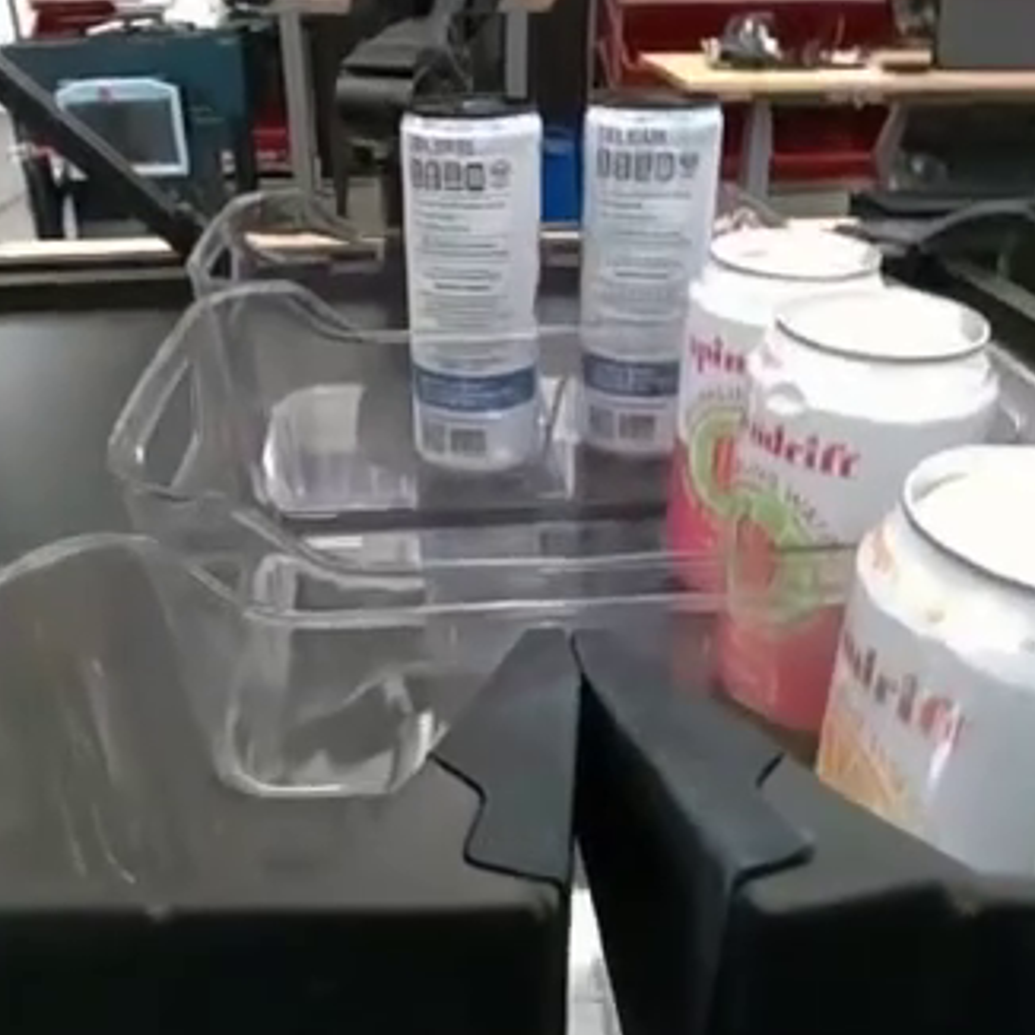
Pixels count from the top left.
I want to know how far the can at x=468, y=134 is from the camera. Use cm. Tell me briefly. -> Close to 40.2 centimeters.
What's the biggest dimension of the can at x=468, y=134 (cm)? Answer in a sentence. -> That's around 15.8 centimeters.
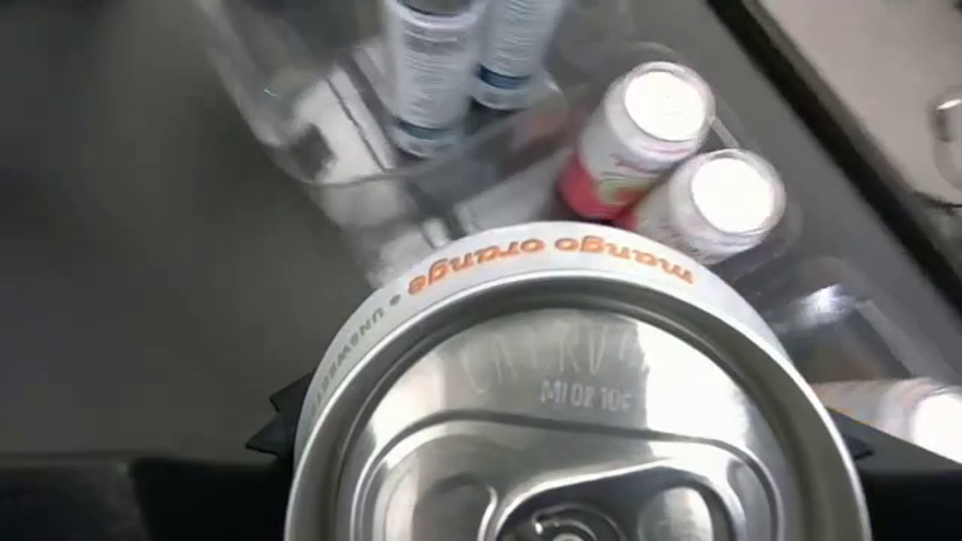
I want to know how far the can at x=650, y=125 is from the camera. Use cm. Tell me briefly. -> Close to 30.0 centimeters.
